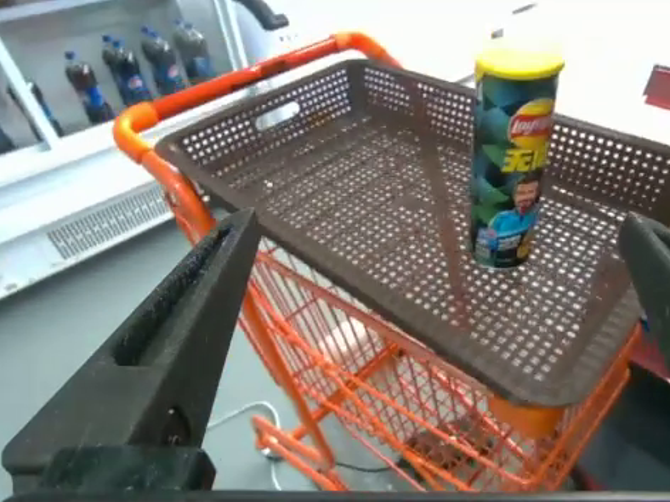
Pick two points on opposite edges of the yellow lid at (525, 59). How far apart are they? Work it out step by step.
True size ≈ 6.0 cm
Opposite edges: (478, 57), (564, 62)
Size in the image = √((564 − 478)² + (62 − 57)²) = 86 px
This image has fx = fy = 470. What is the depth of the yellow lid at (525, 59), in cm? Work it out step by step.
Distance = focal length × true size ÷ size in the image = 470 × 6.0 ÷ 86 = 32.8 cm
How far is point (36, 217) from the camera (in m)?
1.028
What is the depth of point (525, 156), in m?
0.374
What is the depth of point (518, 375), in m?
0.318
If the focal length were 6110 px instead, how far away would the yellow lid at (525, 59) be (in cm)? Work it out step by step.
Distance = focal length × true size ÷ size in the image = 6110 × 6.0 ÷ 86 = 426.3 cm
